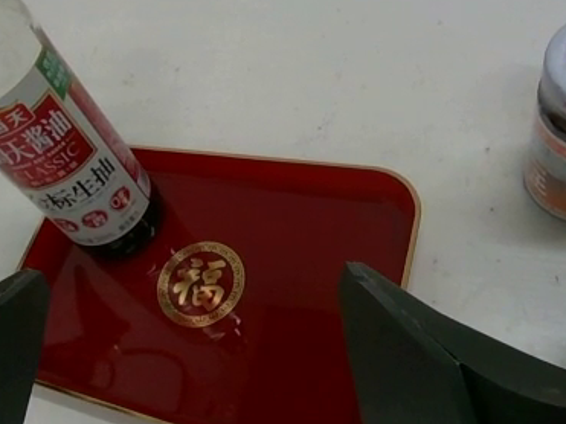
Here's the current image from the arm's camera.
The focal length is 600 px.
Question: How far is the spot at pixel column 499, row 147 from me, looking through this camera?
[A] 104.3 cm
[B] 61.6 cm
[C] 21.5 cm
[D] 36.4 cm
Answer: [D]

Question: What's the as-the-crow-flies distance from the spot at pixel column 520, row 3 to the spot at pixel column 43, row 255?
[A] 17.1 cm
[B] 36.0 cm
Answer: [B]

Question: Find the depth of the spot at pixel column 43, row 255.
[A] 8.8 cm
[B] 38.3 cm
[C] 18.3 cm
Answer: [B]

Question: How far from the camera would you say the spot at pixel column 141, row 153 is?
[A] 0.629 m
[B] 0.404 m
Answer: [B]

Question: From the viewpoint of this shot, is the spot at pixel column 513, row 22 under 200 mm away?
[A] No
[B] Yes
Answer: [A]

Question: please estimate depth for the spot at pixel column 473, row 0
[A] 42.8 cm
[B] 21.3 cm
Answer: [A]

